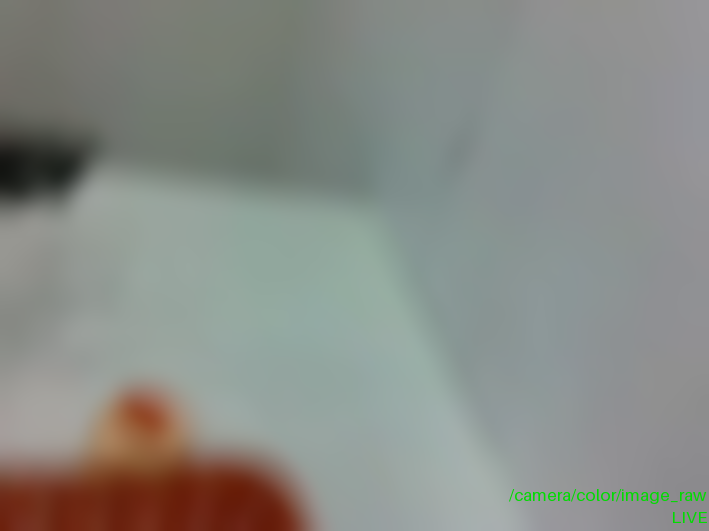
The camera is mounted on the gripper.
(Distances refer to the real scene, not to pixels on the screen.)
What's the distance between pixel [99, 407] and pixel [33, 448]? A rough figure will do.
2 inches
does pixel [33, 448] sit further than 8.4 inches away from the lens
yes
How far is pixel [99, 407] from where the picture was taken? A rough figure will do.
20 inches
